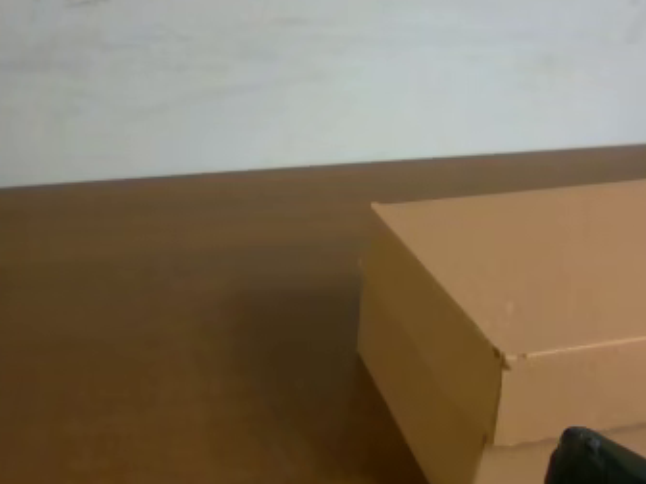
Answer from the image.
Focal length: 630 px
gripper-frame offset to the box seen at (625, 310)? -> Right 15.0 centimetres, down 6.2 centimetres, forward 13.9 centimetres.
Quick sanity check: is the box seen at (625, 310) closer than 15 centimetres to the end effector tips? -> No.
